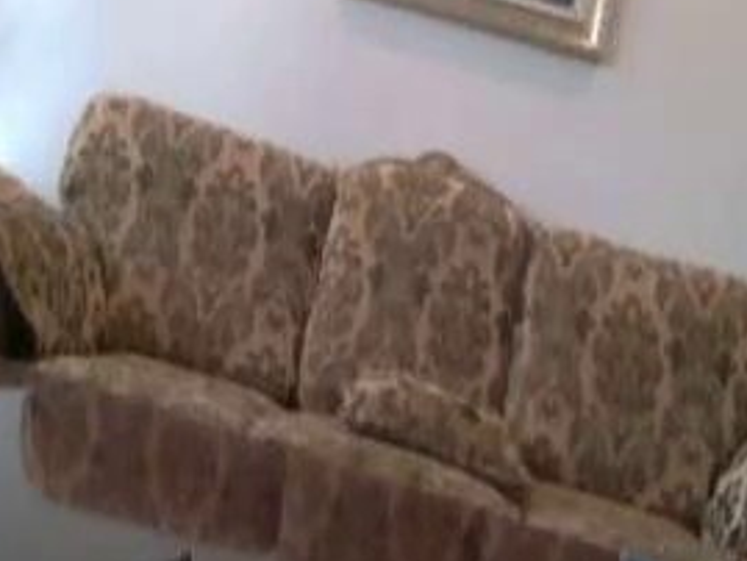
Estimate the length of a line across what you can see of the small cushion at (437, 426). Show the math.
Physical size: about 39.8 cm
Edge pixels: (350, 387), (522, 465)
Size in the image = sqrt((522 - 350)^2 + (465 - 387)^2) = 189 px
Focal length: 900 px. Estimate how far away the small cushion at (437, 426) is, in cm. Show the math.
Distance from the camera = focal length * physical size / size in the image = 900 * 39.8 / 189 = 189.5 cm
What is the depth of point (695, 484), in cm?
230.7
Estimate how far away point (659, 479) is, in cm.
230.9
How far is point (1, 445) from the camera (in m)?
1.010
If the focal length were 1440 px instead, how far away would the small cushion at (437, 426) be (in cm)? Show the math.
Distance from the camera = focal length * physical size / size in the image = 1440 * 39.8 / 189 = 303.2 cm
